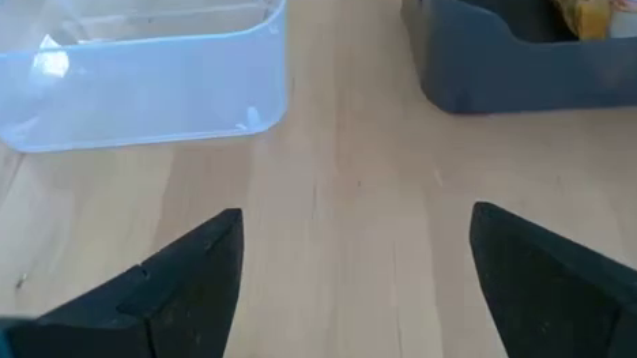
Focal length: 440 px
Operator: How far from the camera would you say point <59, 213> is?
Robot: Roughly 24.0 cm.
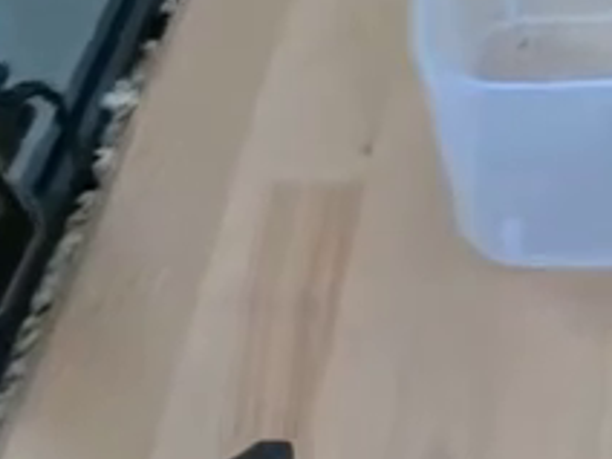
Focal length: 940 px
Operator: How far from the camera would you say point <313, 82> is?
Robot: Roughly 37.0 cm.
